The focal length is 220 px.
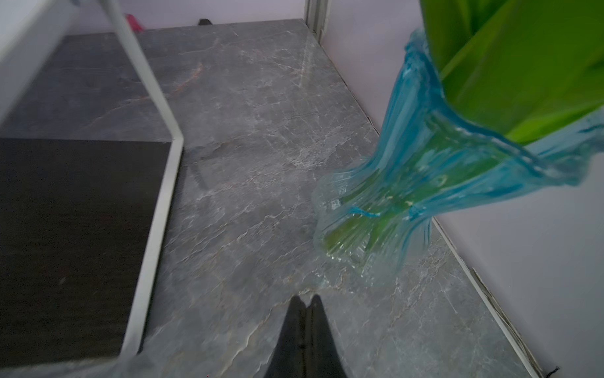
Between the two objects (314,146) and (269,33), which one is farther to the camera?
(269,33)

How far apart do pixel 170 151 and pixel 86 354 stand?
0.601 ft

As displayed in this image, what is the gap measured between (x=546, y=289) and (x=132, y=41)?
1.416 feet

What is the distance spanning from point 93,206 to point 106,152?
0.209ft

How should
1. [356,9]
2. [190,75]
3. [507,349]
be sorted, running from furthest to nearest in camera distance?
[356,9] → [190,75] → [507,349]

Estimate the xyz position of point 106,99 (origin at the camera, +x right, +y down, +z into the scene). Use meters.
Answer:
(-0.267, -0.114, 0.299)

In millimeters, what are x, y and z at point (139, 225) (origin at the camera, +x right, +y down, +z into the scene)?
(-159, 33, 218)

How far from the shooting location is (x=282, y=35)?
1.397 ft

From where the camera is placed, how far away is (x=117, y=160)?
0.248 metres

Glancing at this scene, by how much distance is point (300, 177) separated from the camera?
11.14 inches

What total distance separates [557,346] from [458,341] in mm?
104

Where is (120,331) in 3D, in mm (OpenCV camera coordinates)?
(-148, 107, 182)

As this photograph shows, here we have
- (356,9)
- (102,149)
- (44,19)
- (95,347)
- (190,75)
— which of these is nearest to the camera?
(44,19)

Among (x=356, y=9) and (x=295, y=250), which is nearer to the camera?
(x=295, y=250)

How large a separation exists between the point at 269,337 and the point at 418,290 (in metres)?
0.162

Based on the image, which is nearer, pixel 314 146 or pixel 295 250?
pixel 295 250

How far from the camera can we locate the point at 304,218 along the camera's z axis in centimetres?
25.8

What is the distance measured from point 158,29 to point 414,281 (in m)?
0.534

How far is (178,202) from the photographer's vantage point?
246 millimetres

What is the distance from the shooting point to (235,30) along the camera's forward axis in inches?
16.14

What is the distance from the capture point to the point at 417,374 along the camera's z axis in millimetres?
206

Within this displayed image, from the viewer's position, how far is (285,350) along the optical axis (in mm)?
67

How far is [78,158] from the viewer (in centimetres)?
24.4
